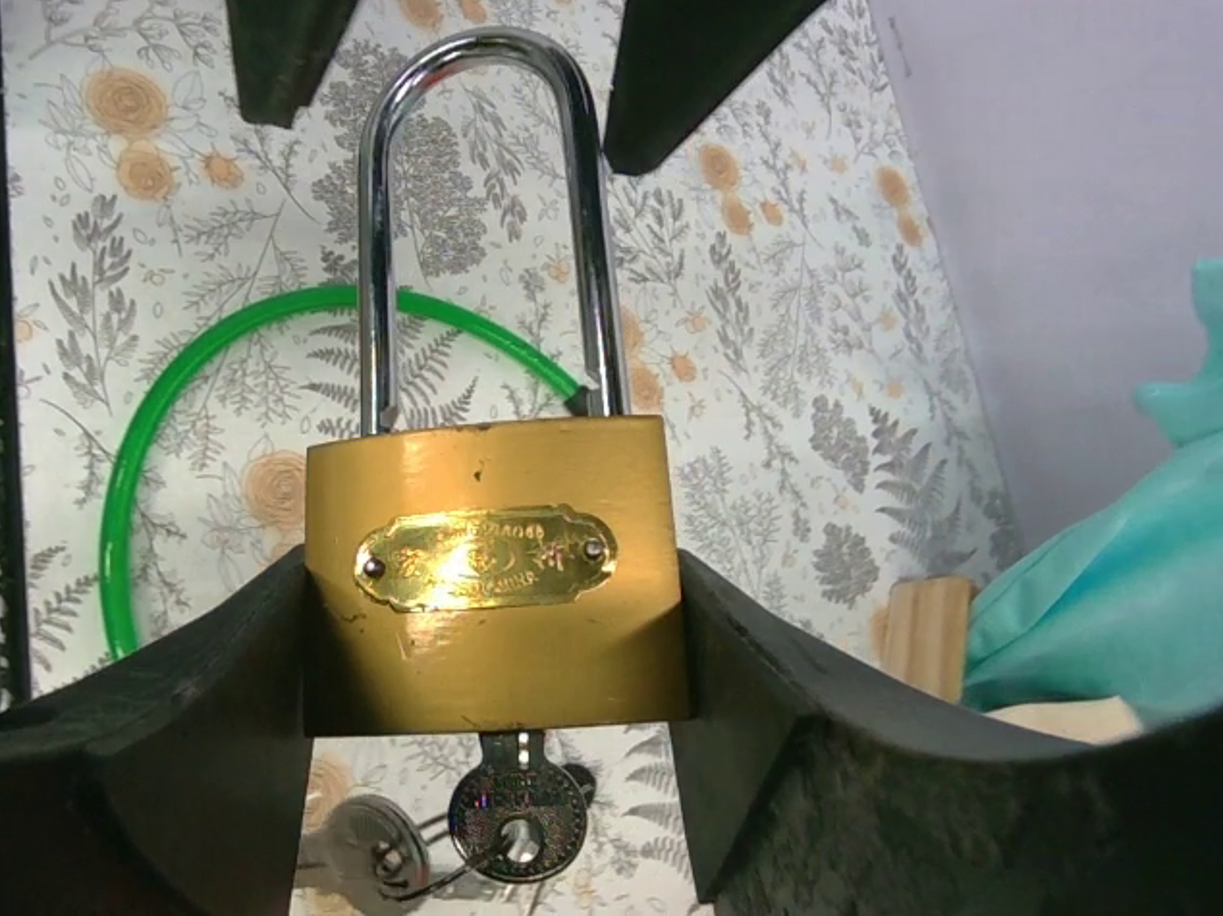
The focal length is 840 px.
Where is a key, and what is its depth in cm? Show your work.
Pixel: (517, 810)
Edge pixels: (450, 807), (587, 807)
Size in pixels = 587 - 450 = 137 px
Actual size ~ 2.0 cm
Depth = focal length * actual size / size in pixels = 840 * 2.0 / 137 = 12.3 cm
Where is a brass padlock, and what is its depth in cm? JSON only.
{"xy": [489, 535], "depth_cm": 12.2}
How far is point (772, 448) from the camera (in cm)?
57.0
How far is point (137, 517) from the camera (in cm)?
37.9
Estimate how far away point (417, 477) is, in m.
0.125
